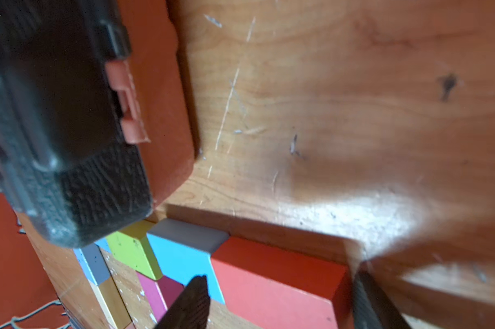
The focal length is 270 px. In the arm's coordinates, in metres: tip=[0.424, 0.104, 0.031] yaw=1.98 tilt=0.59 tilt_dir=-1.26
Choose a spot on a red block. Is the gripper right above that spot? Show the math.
Red block: pixel (286, 290)
Where the gripper would land: (289, 284)
Error right in the picture ≈ -0.001 m
Error up in the picture ≈ -0.002 m
Picture right, in the arm's axes = (cos(yaw), sin(yaw)) = (cos(1.98), sin(1.98)) = (-0.398, 0.917)
Picture up, in the arm's axes = (-sin(yaw), cos(yaw)) = (-0.917, -0.398)
Move = error right · picture right + error up · picture up = -0.001 · (-0.398, 0.917) + (-0.002) · (-0.917, -0.398) = (0.002, 0.000) m
Goal = tip + move = (0.424, 0.104) + (0.002, 0.000) = (0.426, 0.104) m
Distance to move = √(0.002² + 0.000²) = 0.002 m
Lined up (within 0.02 m)? 0.002 < 0.02, so yes
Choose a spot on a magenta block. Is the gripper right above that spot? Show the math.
Magenta block: pixel (164, 290)
Where the gripper would land: (289, 284)
Error right in the picture ≈ -0.098 m
Error up in the picture ≈ -0.073 m
Picture right, in the arm's axes = (cos(yaw), sin(yaw)) = (cos(1.98), sin(1.98)) = (-0.398, 0.917)
Picture up, in the arm's axes = (-sin(yaw), cos(yaw)) = (-0.917, -0.398)
Move = error right · picture right + error up · picture up = -0.098 · (-0.398, 0.917) + (-0.073) · (-0.917, -0.398) = (0.106, -0.061) m
Goal = tip + move = (0.424, 0.104) + (0.106, -0.061) = (0.530, 0.043) m
Distance to move = √(0.106² + (-0.061)²) = 0.122 m
Lined up (within 0.02 m)? 0.122 ≥ 0.02, so no
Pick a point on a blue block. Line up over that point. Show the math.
Blue block: pixel (183, 244)
Where the gripper would land: (289, 284)
Error right in the picture ≈ -0.061 m
Error up in the picture ≈ -0.015 m (measured parallel to the ground, though from here the point appears above the landing spot)
Picture right, in the arm's axes = (cos(yaw), sin(yaw)) = (cos(1.98), sin(1.98)) = (-0.398, 0.917)
Picture up, in the arm's axes = (-sin(yaw), cos(yaw)) = (-0.917, -0.398)
Move = error right · picture right + error up · picture up = -0.061 · (-0.398, 0.917) + (-0.015) · (-0.917, -0.398) = (0.038, -0.050) m
Goal = tip + move = (0.424, 0.104) + (0.038, -0.050) = (0.462, 0.054) m
Distance to move = √(0.038² + (-0.050)²) = 0.063 m
Lined up to begin with (within 0.02 m)? 0.063 ≥ 0.02, so no
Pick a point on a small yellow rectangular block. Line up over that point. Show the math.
Small yellow rectangular block: pixel (107, 293)
Where the gripper would land: (289, 284)
Error right in the picture ≈ -0.237 m
Error up in the picture ≈ -0.182 m
Picture right, in the arm's axes = (cos(yaw), sin(yaw)) = (cos(1.98), sin(1.98)) = (-0.398, 0.917)
Picture up, in the arm's axes = (-sin(yaw), cos(yaw)) = (-0.917, -0.398)
Move = error right · picture right + error up · picture up = -0.237 · (-0.398, 0.917) + (-0.182) · (-0.917, -0.398) = (0.261, -0.145) m
Goal = tip + move = (0.424, 0.104) + (0.261, -0.145) = (0.685, -0.041) m
Distance to move = √(0.261² + (-0.145)²) = 0.299 m
Lined up to begin with (within 0.02 m)? 0.299 ≥ 0.02, so no
